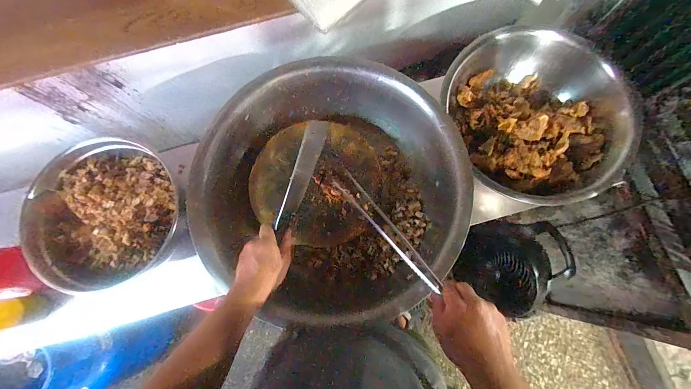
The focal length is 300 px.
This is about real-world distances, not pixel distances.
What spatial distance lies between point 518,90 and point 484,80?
0.114 m

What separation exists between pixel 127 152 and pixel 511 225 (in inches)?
36.40

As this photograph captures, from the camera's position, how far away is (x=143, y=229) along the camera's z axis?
0.648 meters

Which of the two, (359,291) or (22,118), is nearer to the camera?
(359,291)

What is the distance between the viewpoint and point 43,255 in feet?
1.990

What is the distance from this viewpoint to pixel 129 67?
2.258 feet

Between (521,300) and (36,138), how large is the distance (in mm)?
1323

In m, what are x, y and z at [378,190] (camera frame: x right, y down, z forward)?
(0.074, -0.008, 0.680)

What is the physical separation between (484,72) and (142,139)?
3.351 feet

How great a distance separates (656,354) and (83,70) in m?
2.084

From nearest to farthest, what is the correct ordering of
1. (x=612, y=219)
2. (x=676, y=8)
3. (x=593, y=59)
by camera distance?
(x=676, y=8) → (x=593, y=59) → (x=612, y=219)

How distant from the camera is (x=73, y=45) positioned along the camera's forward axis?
0.508 meters

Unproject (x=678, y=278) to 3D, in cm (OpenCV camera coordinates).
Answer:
(74.9, 18.9, 68.3)

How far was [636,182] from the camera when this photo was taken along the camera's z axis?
0.707 m

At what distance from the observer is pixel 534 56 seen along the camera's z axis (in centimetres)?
73.2

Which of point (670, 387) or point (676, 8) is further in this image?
point (670, 387)

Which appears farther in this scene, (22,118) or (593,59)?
(22,118)

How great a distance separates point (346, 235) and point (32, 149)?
3.047 feet

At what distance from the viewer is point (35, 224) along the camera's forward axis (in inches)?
23.99

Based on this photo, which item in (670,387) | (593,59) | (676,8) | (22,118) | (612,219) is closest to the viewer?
(676,8)

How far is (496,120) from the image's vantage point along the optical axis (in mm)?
727

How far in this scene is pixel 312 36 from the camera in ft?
2.504

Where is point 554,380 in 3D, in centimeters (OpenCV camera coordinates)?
(88.6, 78.9, 129.1)
